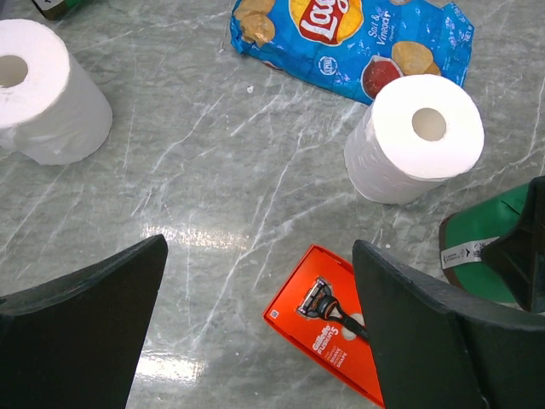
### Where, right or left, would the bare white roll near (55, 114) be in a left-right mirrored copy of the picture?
right

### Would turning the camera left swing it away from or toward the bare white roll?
toward

